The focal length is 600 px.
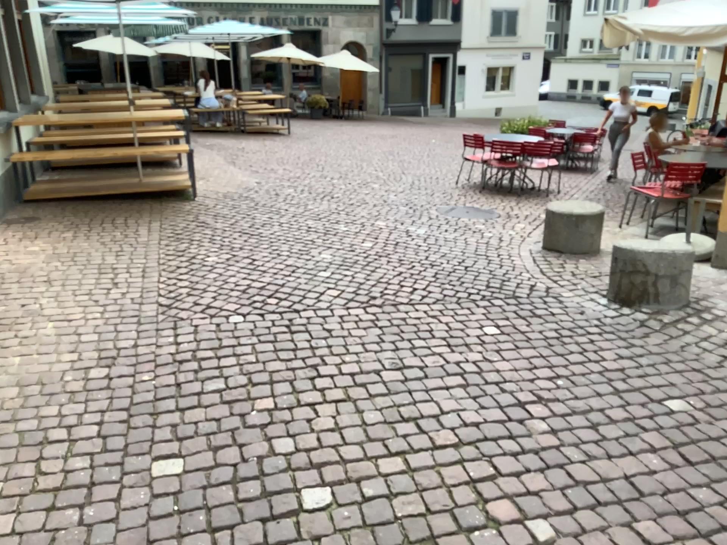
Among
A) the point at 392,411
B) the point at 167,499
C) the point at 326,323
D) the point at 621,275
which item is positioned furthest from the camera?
the point at 621,275

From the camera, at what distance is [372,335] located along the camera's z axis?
11.2 ft

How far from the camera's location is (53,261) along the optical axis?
455cm

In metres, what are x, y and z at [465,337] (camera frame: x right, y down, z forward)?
(0.62, 0.37, 3.44)

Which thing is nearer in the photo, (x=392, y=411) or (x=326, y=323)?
(x=392, y=411)

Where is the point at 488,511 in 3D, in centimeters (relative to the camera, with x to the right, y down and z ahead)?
(45, 82, 205)

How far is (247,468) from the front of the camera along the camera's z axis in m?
2.26

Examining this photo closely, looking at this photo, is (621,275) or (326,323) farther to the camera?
(621,275)

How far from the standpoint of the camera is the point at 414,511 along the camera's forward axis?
2053 mm

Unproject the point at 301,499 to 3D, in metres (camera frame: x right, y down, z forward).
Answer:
(-0.20, 0.79, 2.10)

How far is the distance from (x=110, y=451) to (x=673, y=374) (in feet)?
8.68

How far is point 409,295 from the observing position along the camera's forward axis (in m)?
4.10

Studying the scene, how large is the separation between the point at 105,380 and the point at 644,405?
2.53 meters

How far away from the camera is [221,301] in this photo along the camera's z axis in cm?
388

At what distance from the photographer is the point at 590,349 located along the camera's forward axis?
333 cm

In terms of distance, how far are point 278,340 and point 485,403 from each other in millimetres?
1204

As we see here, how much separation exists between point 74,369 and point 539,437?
2.23 meters

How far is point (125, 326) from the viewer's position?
11.4ft

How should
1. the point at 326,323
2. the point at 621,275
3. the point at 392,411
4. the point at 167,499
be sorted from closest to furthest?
the point at 167,499 < the point at 392,411 < the point at 326,323 < the point at 621,275

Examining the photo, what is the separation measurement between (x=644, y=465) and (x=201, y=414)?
182cm

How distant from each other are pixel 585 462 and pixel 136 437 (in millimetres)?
1789

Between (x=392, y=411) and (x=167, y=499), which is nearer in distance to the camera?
(x=167, y=499)

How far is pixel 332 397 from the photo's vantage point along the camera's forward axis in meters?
2.75
